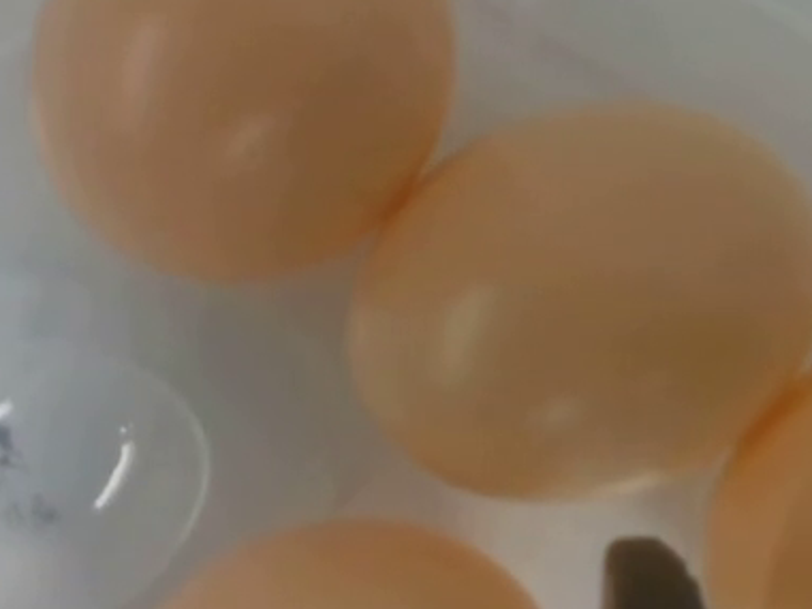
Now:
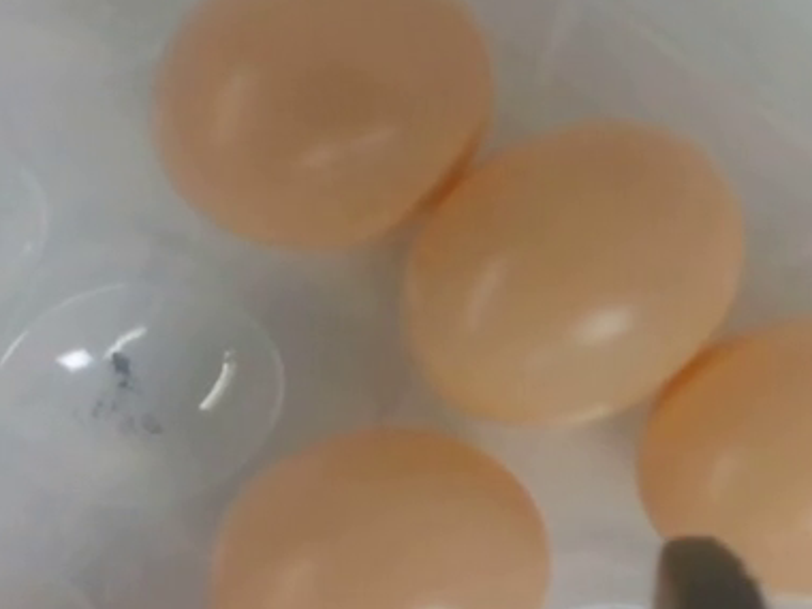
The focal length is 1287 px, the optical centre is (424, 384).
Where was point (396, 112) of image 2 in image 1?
[323, 87]
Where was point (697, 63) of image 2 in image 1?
[727, 11]
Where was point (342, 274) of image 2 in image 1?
[279, 316]
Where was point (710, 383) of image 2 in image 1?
[782, 436]
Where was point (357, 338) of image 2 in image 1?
[303, 399]
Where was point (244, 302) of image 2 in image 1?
[152, 360]
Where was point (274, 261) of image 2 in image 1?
[188, 304]
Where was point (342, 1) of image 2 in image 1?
out of view
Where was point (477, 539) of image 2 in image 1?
out of view
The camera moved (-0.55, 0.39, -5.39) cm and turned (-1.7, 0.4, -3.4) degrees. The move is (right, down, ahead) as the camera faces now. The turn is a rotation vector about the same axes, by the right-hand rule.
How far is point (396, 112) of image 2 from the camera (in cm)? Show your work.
Same point in image 1: (323, 87)
Lens distortion: small
With the camera's turn undone = (323, 87) rotated by (1.7, -0.4, 3.4) degrees = (332, 41)
Parallax in y = 41 − 112 = -71 px
Pixels from centre = 41 − 384 = -343 px
Depth = (focal length × move down − pixels from centre × move ahead) / parallax = (1287 × 0.39 − (-343) × (-5.39)) / (-71) = (501.93 − 1848.77) / (-71) = -1346.84 / (-71) = 19.0 cm
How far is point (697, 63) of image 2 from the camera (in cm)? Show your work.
Same point in image 1: (727, 11)
Lens distortion: small
With the camera's turn undone = (727, 11) rotated by (1.7, -0.4, 3.4) degrees = (743, -11)
Parallax in y = -11 − 63 = -74 px
Pixels from centre = -11 − 384 = -395 px
Depth = (focal length × move down − pixels from centre × move ahead) / parallax = (1287 × 0.39 − (-395) × (-5.39)) / (-74) = (501.93 − 2129.05) / (-74) = -1627.12 / (-74) = 22.0 cm
